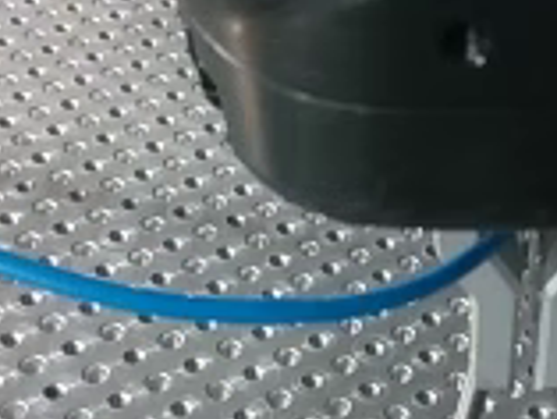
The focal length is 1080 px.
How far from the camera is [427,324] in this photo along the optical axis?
15.61 inches

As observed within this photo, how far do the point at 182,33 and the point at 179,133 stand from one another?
0.083 m

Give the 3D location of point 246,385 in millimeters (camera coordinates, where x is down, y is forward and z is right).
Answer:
(59, 365, -11)

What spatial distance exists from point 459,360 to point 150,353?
108mm

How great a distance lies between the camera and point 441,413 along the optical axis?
0.360 m

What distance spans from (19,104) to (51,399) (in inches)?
6.69

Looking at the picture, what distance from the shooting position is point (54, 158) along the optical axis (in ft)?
1.497

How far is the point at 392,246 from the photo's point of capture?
1.417ft

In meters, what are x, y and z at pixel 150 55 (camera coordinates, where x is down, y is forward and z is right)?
(-0.071, 0.526, -0.058)

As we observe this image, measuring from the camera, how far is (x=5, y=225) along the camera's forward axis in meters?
0.420

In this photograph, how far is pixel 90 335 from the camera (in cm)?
37.9

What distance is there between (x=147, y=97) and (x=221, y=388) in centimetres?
17.5

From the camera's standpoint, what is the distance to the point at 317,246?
0.427m

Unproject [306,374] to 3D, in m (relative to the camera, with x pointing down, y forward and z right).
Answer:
(0.057, 0.371, 0.009)

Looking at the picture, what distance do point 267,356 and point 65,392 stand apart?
0.067 metres

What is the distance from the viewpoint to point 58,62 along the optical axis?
51.6cm

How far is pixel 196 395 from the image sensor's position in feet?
1.180

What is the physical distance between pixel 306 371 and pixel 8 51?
23.0cm
